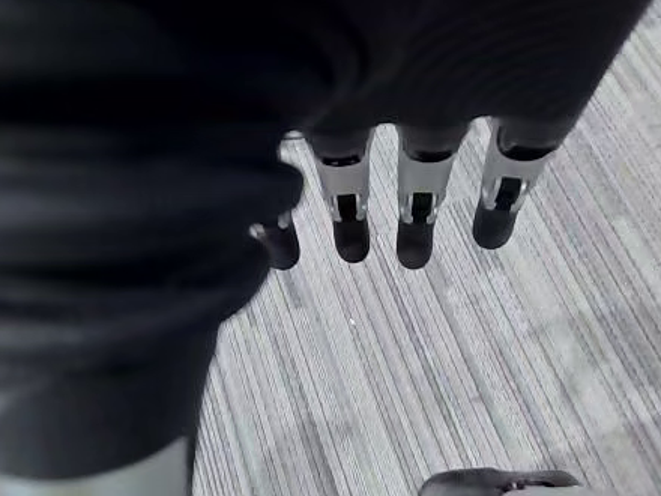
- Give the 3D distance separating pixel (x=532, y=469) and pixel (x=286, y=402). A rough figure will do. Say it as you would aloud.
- Twelve inches.
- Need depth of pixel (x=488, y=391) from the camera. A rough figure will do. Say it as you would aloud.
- Twenty-two inches.
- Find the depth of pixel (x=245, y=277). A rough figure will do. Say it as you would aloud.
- Three inches.
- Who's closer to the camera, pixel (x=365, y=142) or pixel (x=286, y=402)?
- Pixel (x=365, y=142).
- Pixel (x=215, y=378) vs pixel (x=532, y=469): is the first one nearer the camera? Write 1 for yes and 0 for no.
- 0
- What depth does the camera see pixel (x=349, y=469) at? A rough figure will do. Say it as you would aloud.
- Twenty-two inches.
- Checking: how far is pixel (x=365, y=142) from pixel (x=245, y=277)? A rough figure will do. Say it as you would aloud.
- Three inches.
